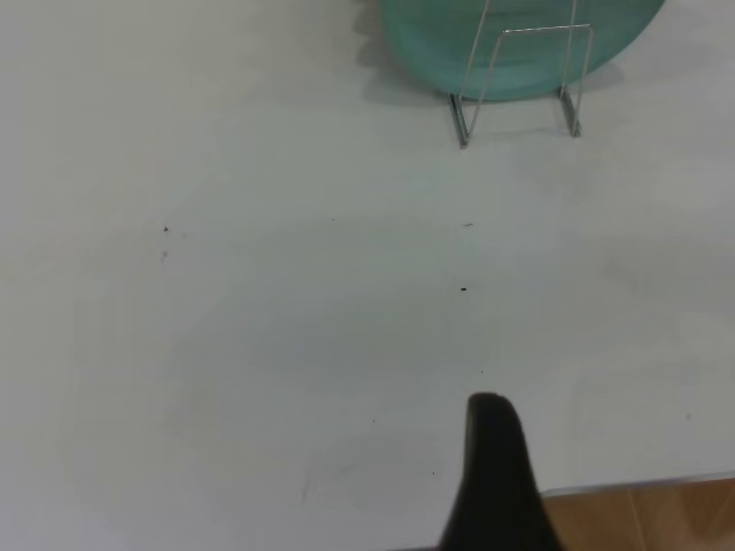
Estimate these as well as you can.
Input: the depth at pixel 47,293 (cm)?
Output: 43.1 centimetres.
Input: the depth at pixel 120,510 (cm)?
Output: 35.6 centimetres.
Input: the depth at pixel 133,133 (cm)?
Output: 49.7 centimetres.
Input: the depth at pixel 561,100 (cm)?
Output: 49.1 centimetres.
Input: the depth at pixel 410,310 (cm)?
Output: 41.0 centimetres.
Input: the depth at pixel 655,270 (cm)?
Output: 41.6 centimetres.
